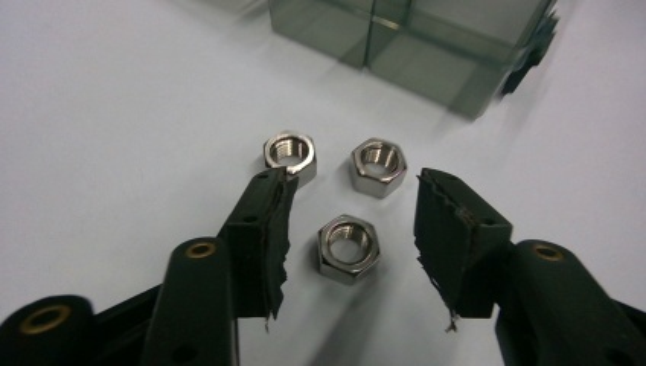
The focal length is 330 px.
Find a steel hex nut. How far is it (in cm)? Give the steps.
Position in the image: (288, 148)
Edges: (265, 159), (316, 159)
Apparent size = 316 - 265 = 51 px
True size ≈ 2.0 cm
Distance from the camera = focal length * true size / apparent size = 330 * 2.0 / 51 = 12.9 cm
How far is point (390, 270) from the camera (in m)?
0.121
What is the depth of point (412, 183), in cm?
14.2
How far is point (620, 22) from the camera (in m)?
0.213
